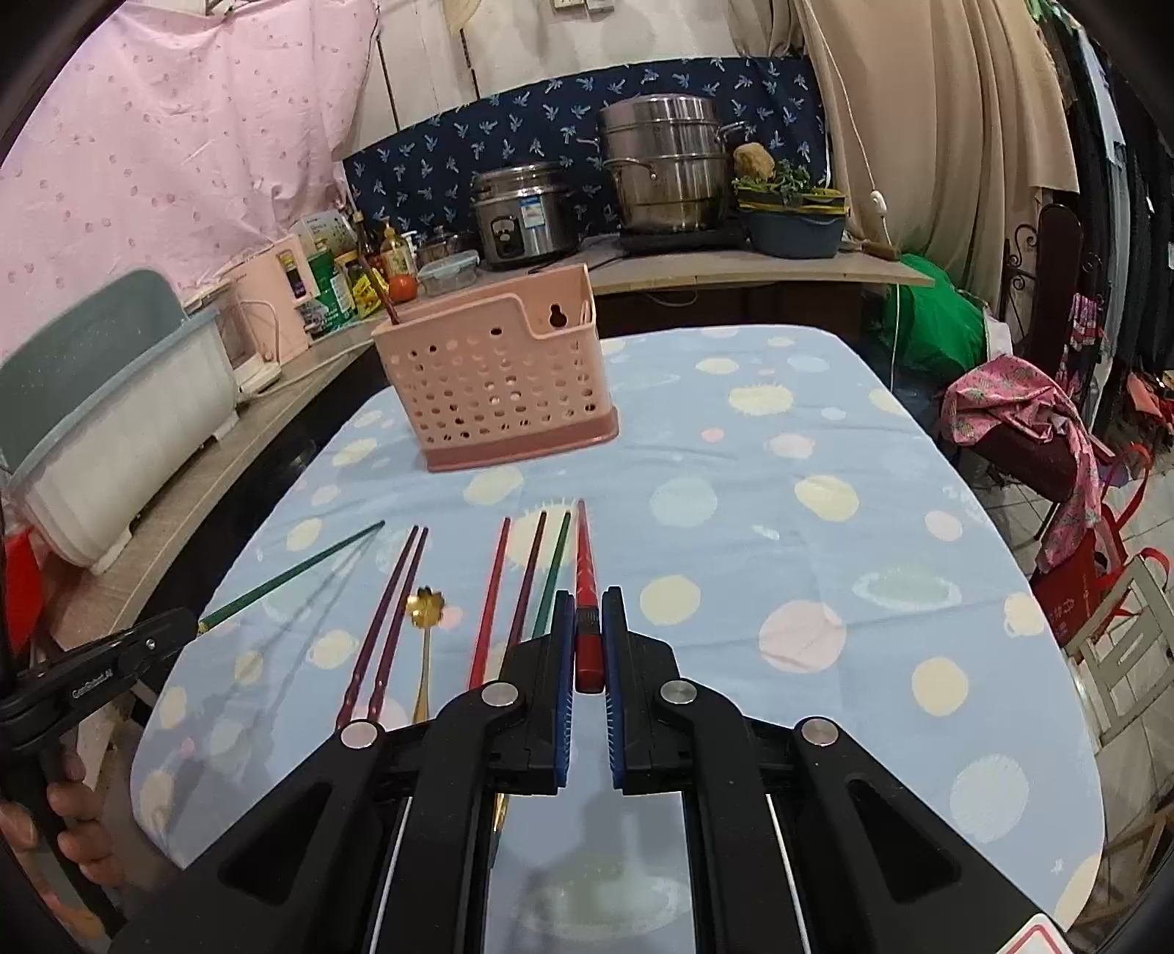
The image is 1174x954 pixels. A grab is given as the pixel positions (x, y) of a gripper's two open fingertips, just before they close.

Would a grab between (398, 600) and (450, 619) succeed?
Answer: Yes

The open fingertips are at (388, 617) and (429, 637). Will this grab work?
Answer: No

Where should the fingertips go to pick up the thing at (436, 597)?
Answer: [[395, 591], [459, 627]]

